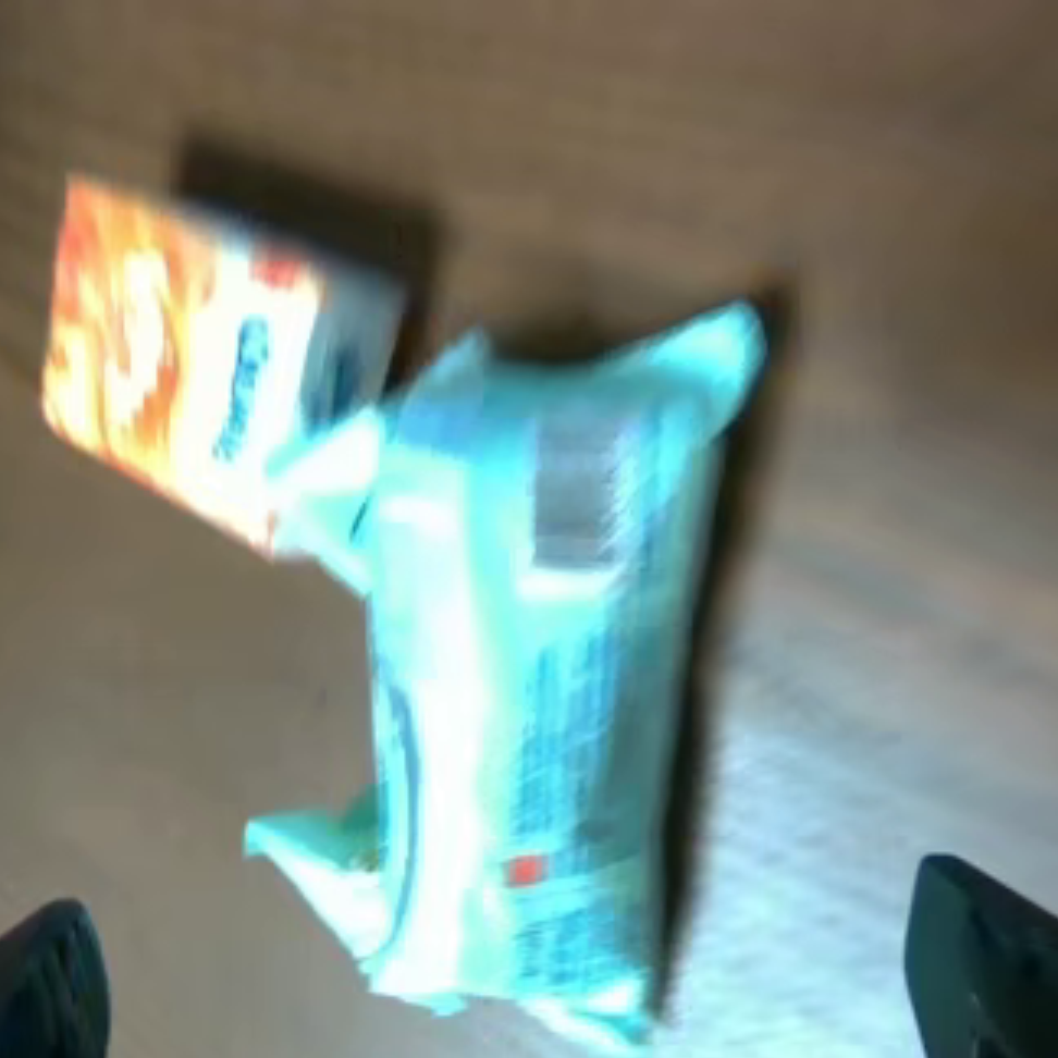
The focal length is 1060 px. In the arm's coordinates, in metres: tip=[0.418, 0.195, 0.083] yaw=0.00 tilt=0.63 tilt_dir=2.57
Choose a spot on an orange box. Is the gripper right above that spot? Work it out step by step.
Orange box: at (217, 331)
Where the gripper would land: (774, 748)
Error right in the picture ≈ -0.089 m
Error up in the picture ≈ 0.069 m
Picture right, in the arm's axes = (cos(yaw), sin(yaw)) = (cos(0.00), sin(0.00)) = (1.000, 0.000)
Picture up, in the arm's axes = (-sin(yaw), cos(yaw)) = (0.000, 1.000)
Move = error right × picture right + error up × picture up = -0.089 × (1.000, 0.000) + 0.069 × (0.000, 1.000) = (-0.089, 0.069) m
Goal = tip + move = (0.418, 0.195) + (-0.089, 0.069) = (0.329, 0.264) m
Distance to move = √((-0.089)² + 0.069²) = 0.113 m
Lined up (within 0.02 m)? 0.113 ≥ 0.02, so no
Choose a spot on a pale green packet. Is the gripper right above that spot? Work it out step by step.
Pale green packet: at (501, 501)
Where the gripper would land: (774, 748)
Error right in the picture ≈ -0.030 m
Error up in the picture ≈ 0.040 m
Picture right, in the arm's axes = (cos(yaw), sin(yaw)) = (cos(0.00), sin(0.00)) = (1.000, 0.000)
Picture up, in the arm's axes = (-sin(yaw), cos(yaw)) = (0.000, 1.000)
Move = error right × picture right + error up × picture up = -0.030 × (1.000, 0.000) + 0.040 × (0.000, 1.000) = (-0.030, 0.040) m
Goal = tip + move = (0.418, 0.195) + (-0.030, 0.040) = (0.388, 0.235) m
Distance to move = √((-0.030)² + 0.040²) = 0.050 m
Lined up (within 0.02 m)? 0.050 ≥ 0.02, so no
